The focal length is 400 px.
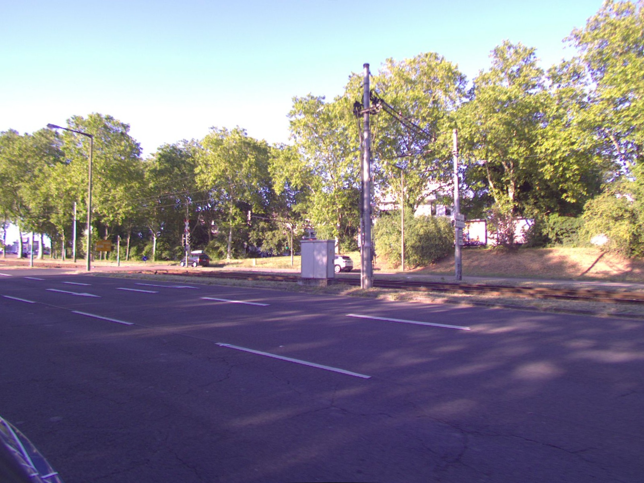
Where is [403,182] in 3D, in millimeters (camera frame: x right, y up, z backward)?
(8134, 5715, -39721)

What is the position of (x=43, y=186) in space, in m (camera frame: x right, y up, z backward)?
(-40.60, 7.79, -60.07)

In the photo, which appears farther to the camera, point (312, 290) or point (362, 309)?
point (312, 290)

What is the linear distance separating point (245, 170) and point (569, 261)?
40159 millimetres

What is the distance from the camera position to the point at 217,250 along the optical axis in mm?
73801

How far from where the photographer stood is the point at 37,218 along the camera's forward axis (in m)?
65.7

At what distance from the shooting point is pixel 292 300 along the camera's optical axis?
13.7 meters

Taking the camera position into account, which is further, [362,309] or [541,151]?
[541,151]

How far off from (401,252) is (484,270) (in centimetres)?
776

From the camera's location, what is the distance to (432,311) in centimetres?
1064

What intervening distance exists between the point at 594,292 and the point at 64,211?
66872 mm

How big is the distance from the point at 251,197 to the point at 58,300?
48250 millimetres

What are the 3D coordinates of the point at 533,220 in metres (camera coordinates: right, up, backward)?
(21.57, 2.10, -40.16)

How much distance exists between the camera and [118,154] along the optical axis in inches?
2090

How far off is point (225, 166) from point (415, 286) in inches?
1730

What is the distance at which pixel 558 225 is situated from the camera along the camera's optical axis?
125ft

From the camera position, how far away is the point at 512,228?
34.4 meters

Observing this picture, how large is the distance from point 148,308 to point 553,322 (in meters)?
10.5

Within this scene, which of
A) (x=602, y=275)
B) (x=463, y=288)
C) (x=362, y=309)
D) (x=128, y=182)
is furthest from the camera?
(x=128, y=182)

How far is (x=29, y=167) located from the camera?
208 feet

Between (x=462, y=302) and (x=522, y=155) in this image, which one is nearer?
(x=462, y=302)

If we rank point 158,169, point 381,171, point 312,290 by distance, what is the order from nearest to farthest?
point 312,290 < point 381,171 < point 158,169

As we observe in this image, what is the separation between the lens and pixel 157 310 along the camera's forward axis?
36.5 feet
